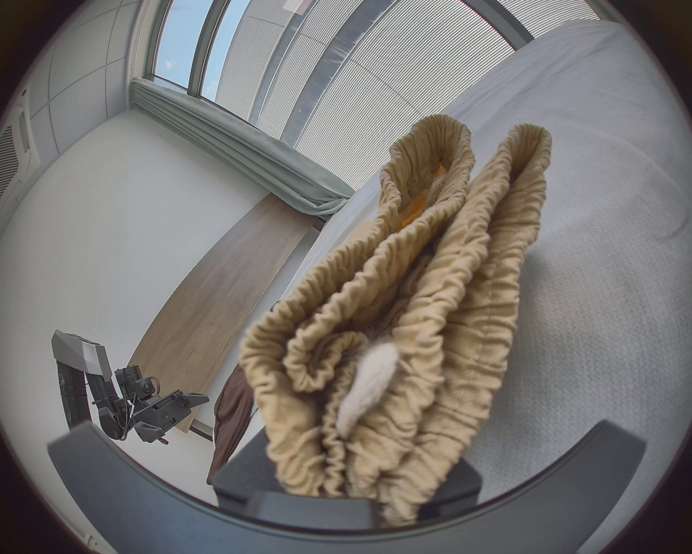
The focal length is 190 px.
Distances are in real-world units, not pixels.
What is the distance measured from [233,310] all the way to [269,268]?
31.0 cm

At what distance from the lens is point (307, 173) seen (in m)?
1.07

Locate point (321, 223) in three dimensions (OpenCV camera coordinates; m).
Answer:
(-0.179, -0.402, 1.347)

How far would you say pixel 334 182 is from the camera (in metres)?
1.13

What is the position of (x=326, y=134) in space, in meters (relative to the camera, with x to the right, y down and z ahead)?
(-0.114, -0.852, 0.943)

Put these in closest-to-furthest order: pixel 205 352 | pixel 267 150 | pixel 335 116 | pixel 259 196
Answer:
1. pixel 205 352
2. pixel 335 116
3. pixel 267 150
4. pixel 259 196

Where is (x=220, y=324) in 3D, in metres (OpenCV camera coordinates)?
(-0.598, 0.224, 0.778)

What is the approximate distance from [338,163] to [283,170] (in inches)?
14.24

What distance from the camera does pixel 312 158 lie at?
3.566ft

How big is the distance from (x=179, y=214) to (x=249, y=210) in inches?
17.74

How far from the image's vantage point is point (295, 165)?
104.0cm

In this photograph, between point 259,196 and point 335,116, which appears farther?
point 259,196

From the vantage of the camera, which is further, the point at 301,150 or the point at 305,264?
the point at 301,150

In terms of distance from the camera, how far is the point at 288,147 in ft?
3.34

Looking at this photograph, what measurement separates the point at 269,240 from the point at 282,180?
413 millimetres

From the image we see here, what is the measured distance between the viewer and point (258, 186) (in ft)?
3.98

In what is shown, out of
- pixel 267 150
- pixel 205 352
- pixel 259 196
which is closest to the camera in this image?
pixel 205 352

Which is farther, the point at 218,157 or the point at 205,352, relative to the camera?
the point at 218,157

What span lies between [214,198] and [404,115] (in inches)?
48.84

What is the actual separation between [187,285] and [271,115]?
3.698ft

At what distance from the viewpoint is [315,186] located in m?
1.12

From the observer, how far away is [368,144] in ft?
3.07

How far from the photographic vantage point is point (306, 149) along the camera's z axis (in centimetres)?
104.6
